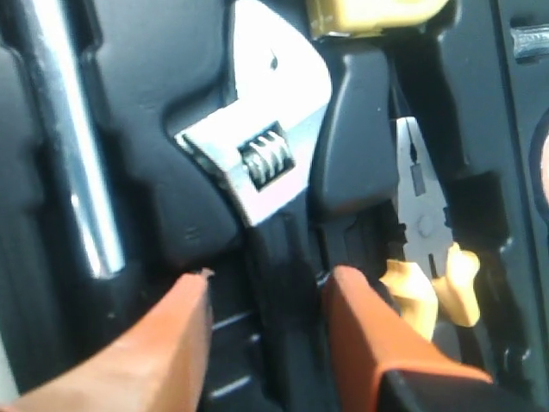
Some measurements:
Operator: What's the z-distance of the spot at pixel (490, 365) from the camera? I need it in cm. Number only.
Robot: 16.7
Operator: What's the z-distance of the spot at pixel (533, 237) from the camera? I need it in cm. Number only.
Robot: 15.9
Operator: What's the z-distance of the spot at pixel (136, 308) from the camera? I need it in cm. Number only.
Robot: 10.2
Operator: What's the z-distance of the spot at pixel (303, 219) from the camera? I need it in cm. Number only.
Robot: 11.7
